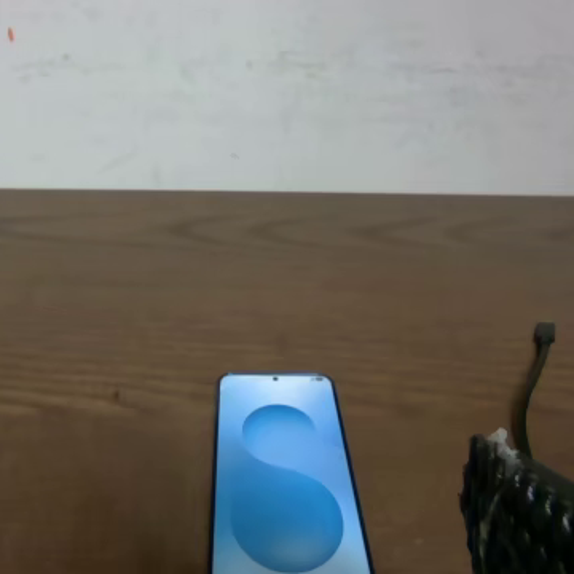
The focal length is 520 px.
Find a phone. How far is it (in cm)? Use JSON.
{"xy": [289, 528], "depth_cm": 24.9}
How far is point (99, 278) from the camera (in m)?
0.449
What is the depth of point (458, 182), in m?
0.611
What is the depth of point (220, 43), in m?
0.530
